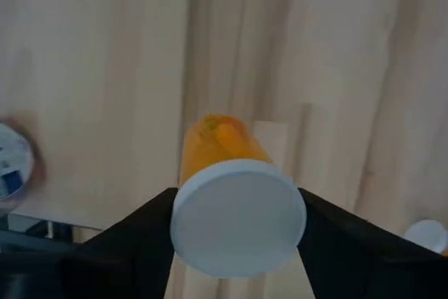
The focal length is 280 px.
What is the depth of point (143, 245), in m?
0.064
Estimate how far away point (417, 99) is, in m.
0.301
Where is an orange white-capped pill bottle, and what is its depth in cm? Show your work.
Position in the image: (232, 195)
Edges: (179, 188), (306, 210)
Apparent size = √((306 − 179)² + (210 − 188)²) = 129 px
True size ≈ 4.1 cm
Distance from the camera = focal length × true size / apparent size = 280 × 4.1 / 129 = 8.9 cm
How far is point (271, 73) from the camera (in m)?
0.319
